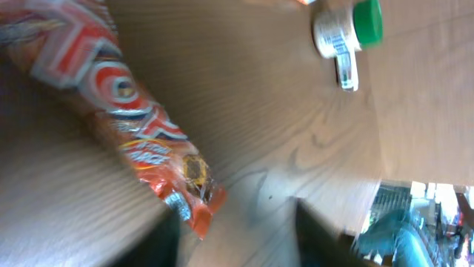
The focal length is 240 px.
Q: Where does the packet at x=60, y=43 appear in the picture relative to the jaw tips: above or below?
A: Above.
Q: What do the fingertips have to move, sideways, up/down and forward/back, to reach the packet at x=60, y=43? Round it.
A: 0.08 m to the left, 0.06 m up, 0.04 m forward.
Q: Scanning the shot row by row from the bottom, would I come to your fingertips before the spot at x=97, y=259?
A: No.
